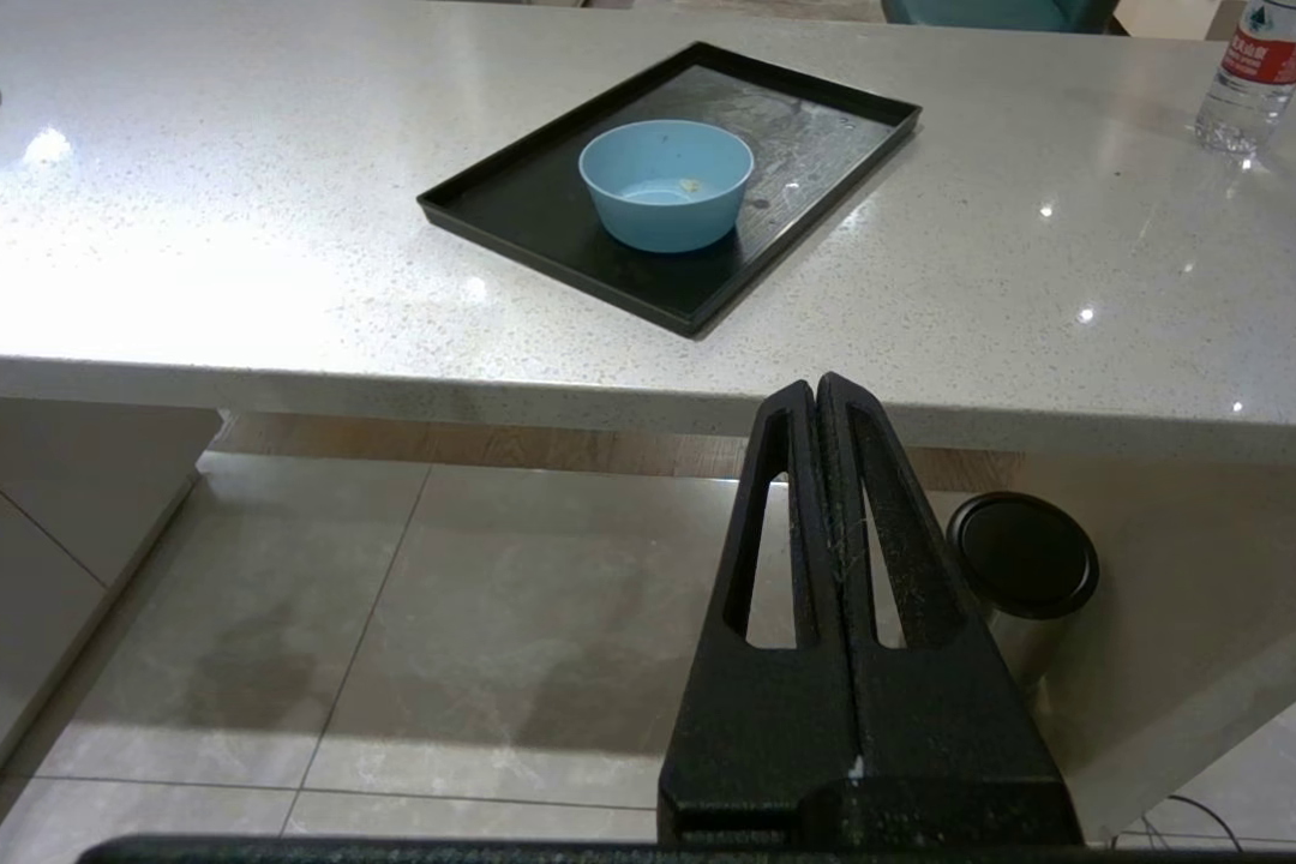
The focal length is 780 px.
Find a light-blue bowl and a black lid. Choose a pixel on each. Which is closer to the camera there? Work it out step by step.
Light-blue bowl: at (664, 169), depth ≈ 60.3 cm
Black lid: at (1021, 544), depth ≈ 105.9 cm
Depths: 60.3 < 105.9
Answer: light-blue bowl
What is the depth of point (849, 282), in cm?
54.8
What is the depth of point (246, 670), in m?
1.198
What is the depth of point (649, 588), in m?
1.341
